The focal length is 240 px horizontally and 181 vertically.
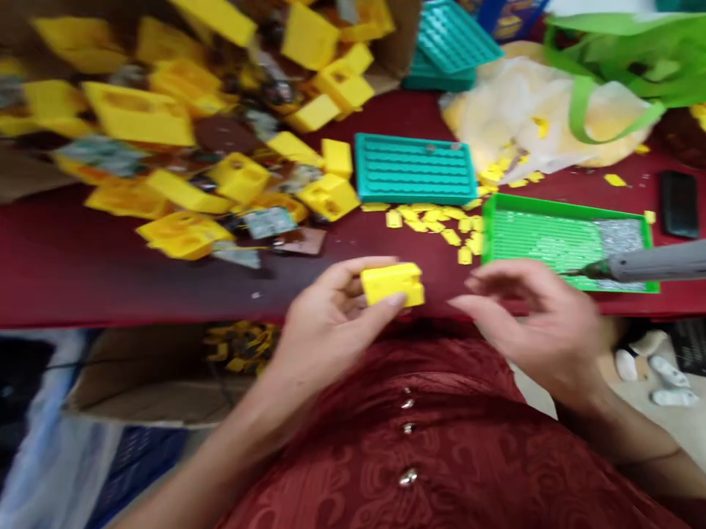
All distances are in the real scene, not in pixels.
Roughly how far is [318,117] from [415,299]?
0.259 meters

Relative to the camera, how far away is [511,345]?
0.115 m

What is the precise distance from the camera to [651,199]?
0.833 ft

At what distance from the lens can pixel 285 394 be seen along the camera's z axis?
0.159m

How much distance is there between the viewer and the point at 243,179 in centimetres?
25.4

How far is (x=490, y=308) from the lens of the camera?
0.122 metres

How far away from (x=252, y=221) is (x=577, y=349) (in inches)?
11.11

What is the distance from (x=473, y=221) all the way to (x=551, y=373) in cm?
23.0

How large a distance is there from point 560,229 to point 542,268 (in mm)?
227

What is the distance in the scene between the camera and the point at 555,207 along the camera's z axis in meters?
0.228

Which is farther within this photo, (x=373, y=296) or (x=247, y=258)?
(x=247, y=258)

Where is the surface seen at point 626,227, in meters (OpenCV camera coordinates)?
(0.369, -0.072, 0.225)

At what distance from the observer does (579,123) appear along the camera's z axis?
0.728 ft

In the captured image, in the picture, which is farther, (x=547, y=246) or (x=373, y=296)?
(x=547, y=246)

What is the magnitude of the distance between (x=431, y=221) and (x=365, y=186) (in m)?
0.086

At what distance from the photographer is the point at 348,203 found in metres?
0.266

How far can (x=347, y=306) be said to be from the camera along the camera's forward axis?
0.207m

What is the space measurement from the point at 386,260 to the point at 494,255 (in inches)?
5.79

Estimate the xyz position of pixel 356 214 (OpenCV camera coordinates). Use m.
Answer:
(0.005, -0.074, 0.280)

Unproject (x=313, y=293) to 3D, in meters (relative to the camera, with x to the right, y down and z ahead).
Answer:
(-0.024, 0.025, 0.178)
